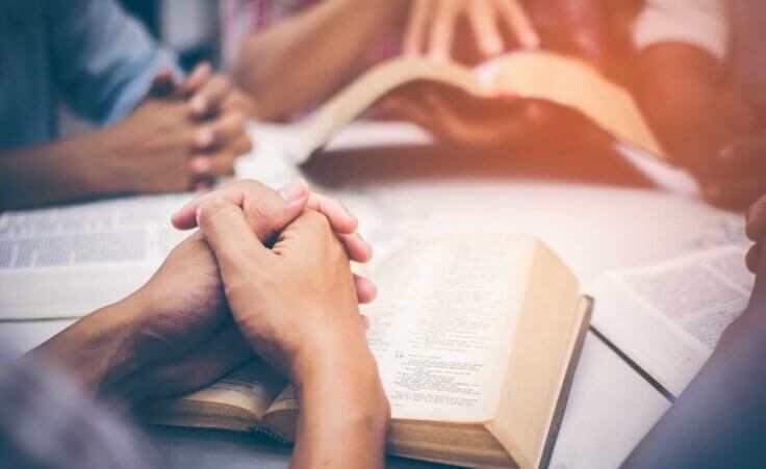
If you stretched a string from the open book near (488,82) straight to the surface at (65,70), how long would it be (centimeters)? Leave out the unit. 49
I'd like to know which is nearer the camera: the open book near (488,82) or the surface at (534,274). surface at (534,274)
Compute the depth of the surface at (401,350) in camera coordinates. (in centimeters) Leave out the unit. 55
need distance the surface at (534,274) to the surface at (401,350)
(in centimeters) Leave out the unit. 10
